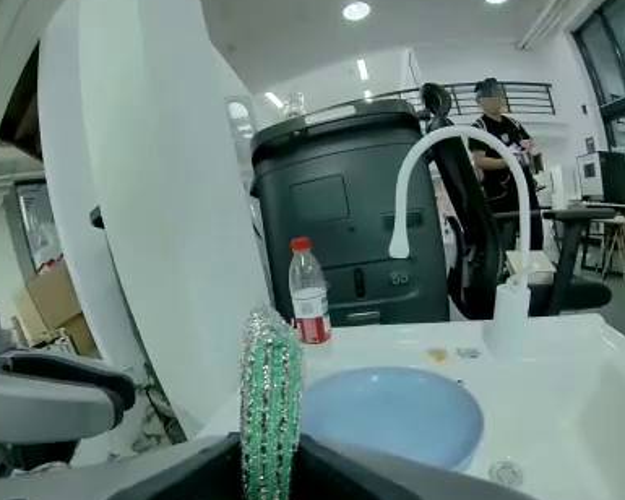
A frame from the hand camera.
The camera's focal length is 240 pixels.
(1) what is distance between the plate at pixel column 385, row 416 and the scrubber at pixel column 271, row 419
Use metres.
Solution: around 0.304 metres
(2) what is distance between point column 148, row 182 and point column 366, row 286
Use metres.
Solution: around 0.606 metres
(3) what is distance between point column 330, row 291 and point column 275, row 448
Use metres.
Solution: around 0.676 metres
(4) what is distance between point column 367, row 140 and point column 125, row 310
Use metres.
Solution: around 1.174 metres
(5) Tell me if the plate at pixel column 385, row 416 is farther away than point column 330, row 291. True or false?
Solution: false
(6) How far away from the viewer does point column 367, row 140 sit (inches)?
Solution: around 27.6 inches
